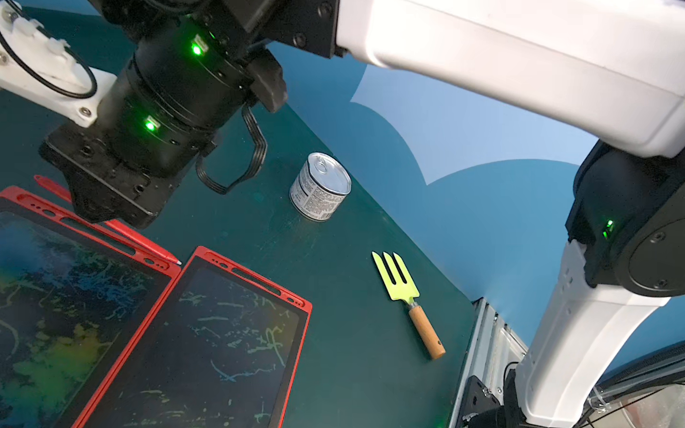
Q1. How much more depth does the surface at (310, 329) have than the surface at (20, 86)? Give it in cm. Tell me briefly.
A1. About 15.6cm.

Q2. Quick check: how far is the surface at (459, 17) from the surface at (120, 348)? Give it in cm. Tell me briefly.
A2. About 31.8cm, straight-line.

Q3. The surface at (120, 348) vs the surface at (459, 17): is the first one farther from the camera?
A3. Yes.

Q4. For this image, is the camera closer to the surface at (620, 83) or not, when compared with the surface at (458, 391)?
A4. Yes.

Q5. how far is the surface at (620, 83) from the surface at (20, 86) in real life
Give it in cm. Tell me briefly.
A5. I'd say 31.8cm.

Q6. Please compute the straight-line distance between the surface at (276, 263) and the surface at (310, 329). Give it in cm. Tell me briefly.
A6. Looks like 8.8cm.

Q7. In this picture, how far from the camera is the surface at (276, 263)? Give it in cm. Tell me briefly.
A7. That's 40.6cm.

